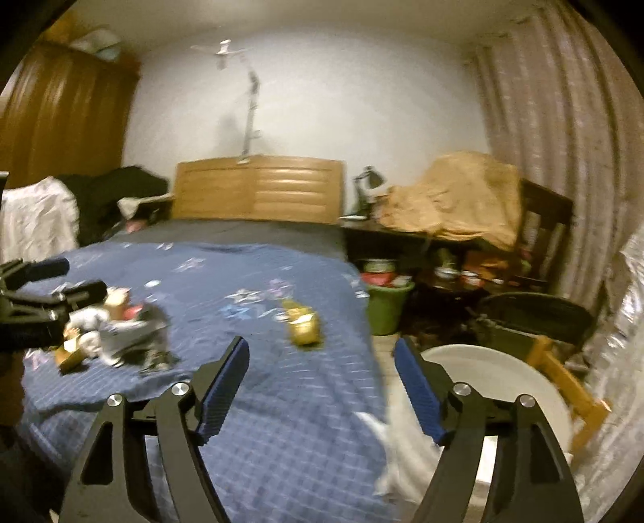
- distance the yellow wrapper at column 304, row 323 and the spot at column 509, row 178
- 162 centimetres
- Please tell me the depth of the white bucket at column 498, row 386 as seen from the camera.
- 29 centimetres
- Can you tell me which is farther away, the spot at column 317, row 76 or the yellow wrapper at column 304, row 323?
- the spot at column 317, row 76
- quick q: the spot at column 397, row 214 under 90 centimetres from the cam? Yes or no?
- no
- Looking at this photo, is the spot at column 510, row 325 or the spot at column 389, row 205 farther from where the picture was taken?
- the spot at column 389, row 205
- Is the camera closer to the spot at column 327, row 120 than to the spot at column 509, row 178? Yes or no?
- no
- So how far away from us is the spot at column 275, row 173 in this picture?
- 186 centimetres
